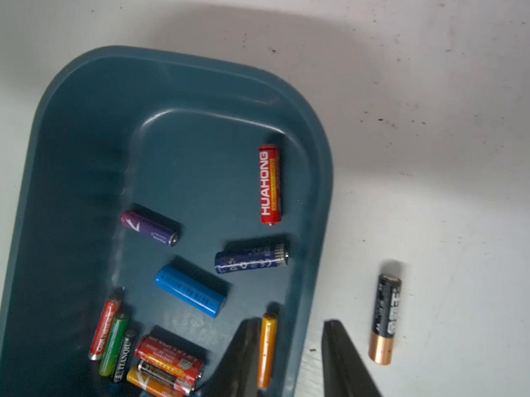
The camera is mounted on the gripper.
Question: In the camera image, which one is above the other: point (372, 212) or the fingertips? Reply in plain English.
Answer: In the camera image, point (372, 212) is above the fingertips.

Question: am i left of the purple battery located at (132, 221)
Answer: No.

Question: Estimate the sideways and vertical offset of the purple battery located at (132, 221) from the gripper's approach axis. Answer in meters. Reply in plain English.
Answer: Aligning the claw with the purple battery located at (132, 221) in gripper coordinates takes 0.11 meters to the left and 0.03 meters down.

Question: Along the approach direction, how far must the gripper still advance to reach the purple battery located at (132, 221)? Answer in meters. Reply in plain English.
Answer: Projected onto the approach axis, the distance from the fingertips to the purple battery located at (132, 221) comes to 0.10 meters.

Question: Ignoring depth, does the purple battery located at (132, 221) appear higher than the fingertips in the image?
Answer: Yes.

